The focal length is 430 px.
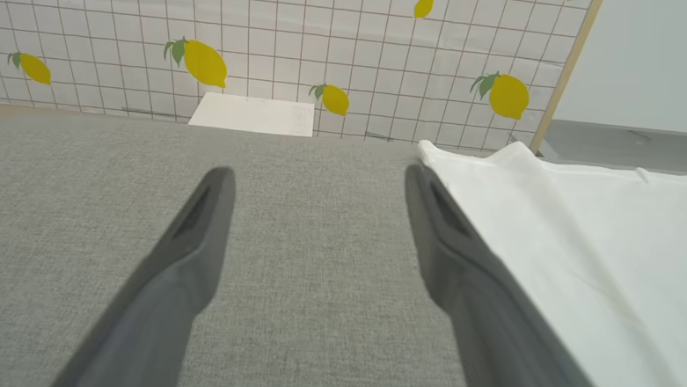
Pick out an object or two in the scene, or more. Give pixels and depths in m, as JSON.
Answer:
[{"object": "garment", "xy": [665, 271], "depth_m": 0.269}, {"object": "white box", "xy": [253, 113], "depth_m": 0.796}]

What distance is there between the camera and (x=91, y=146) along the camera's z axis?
0.310m

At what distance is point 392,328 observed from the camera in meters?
0.211

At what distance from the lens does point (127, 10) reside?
71.7 centimetres

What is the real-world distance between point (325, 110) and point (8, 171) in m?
0.639

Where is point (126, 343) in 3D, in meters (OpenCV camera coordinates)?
(-0.034, 0.024, 0.067)

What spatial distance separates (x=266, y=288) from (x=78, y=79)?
809 millimetres

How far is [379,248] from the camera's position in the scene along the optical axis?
25.3 centimetres

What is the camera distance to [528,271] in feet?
0.828

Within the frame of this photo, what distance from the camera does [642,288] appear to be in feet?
0.832

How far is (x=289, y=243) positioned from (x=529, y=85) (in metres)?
0.750

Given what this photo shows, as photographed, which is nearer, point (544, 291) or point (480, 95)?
point (544, 291)

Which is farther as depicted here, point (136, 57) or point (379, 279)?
point (136, 57)

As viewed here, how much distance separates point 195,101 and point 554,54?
0.693 metres

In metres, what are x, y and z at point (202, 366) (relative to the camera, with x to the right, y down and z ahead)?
(-0.060, 0.073, 0.184)

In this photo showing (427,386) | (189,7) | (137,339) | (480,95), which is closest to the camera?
(137,339)

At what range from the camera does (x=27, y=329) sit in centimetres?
18.6

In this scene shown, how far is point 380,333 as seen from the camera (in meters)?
0.208
